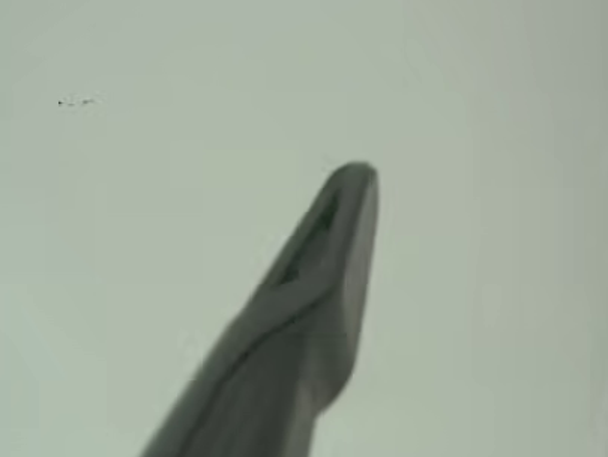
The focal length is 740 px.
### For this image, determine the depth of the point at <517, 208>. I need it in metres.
Depth: 0.687m.

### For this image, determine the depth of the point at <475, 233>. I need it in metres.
Depth: 0.711m.

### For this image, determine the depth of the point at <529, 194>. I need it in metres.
Depth: 0.675m.

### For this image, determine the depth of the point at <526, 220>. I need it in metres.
Depth: 0.694m.

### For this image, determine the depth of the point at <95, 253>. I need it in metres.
Depth: 0.778m.

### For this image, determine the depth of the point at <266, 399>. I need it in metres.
Depth: 0.084m.

